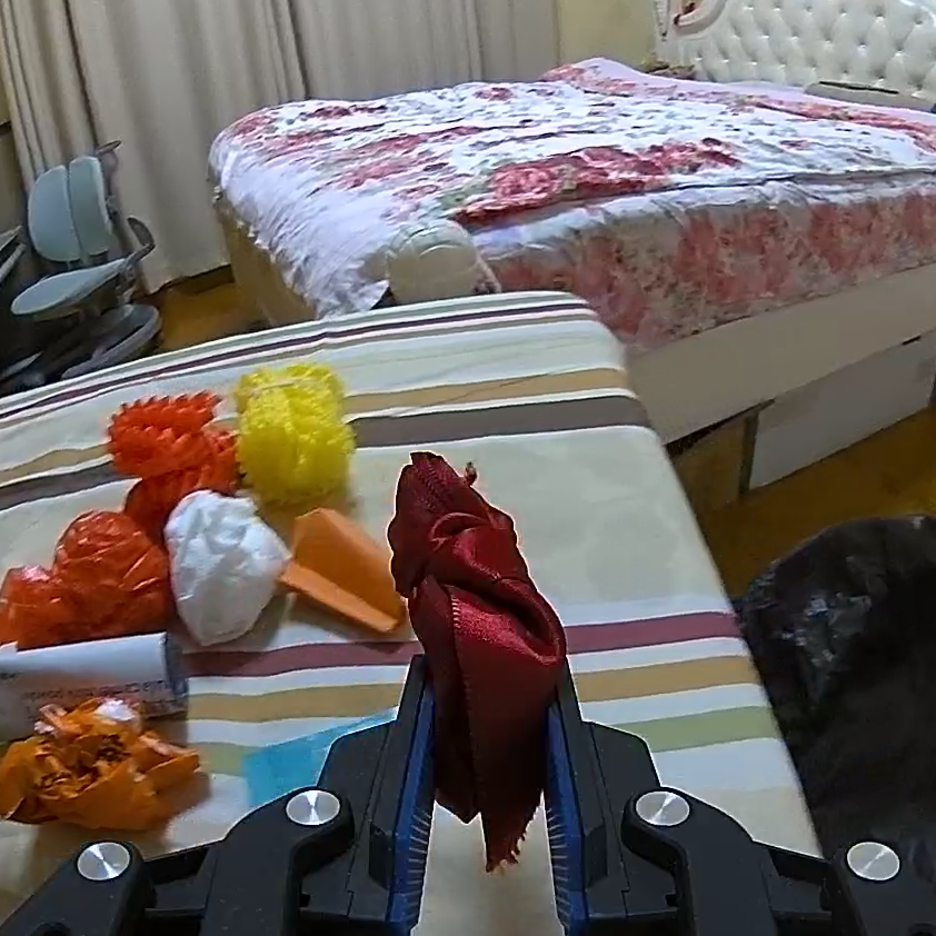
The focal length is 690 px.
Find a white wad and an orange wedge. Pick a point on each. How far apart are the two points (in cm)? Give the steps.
White wad: pixel (223, 560), depth ≈ 22.5 cm
Orange wedge: pixel (342, 576), depth ≈ 24.3 cm
Gap across the image ≈ 4.0 cm
Depth gap = 24.3 − 22.5 = 1.8 cm
Straight-line distance = √(gap across the image² + depth gap²) = √(4.0² + 1.8²) = 4.4 cm
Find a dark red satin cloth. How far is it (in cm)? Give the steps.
Pixel: (479, 616)
Edges: (428, 666), (565, 640)
Apparent size = √((565 − 428)² + (666 − 640)²) = 139 px
Real size ≈ 2.3 cm
Depth = focal length × real size ÷ apparent size = 690 × 2.3 ÷ 139 = 11.4 cm
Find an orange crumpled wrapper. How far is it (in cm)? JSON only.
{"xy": [87, 772], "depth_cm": 16.2}
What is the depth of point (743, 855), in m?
0.07
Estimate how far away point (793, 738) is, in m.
0.31
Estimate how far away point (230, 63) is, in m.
2.21
